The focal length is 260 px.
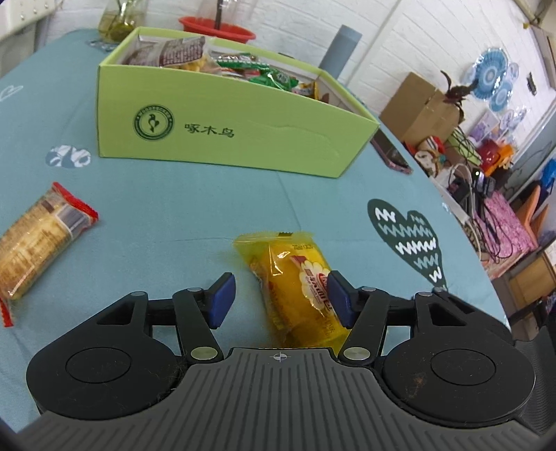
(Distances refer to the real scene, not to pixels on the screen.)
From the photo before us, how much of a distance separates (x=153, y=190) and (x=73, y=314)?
0.393 feet

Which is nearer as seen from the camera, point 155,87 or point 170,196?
point 155,87

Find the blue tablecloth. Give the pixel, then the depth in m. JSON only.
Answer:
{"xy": [173, 207], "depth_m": 0.194}

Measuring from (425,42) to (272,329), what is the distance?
1.015 m

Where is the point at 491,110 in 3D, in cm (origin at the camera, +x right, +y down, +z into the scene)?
(115.5, -59.6, 100.0)

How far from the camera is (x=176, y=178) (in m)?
0.214

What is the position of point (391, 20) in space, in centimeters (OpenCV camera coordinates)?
(34.1, -62.6, 59.0)

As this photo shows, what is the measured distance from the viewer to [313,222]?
25.3cm

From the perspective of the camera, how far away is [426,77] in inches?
31.39

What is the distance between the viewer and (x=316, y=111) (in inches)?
9.01

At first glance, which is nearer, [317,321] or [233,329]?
[317,321]

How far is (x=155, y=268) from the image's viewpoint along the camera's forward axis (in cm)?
15.7

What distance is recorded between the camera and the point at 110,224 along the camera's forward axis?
0.160m

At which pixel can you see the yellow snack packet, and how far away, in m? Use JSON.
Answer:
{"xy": [295, 288], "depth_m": 0.141}

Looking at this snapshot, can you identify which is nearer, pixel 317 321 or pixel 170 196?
pixel 317 321

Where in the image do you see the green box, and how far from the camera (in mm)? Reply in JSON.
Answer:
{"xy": [222, 135], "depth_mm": 221}

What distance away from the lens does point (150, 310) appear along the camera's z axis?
81 mm

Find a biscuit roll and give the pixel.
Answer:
(35, 243)

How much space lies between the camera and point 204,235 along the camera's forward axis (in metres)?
0.191

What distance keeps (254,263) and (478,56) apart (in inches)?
49.90

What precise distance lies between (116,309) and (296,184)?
0.229m
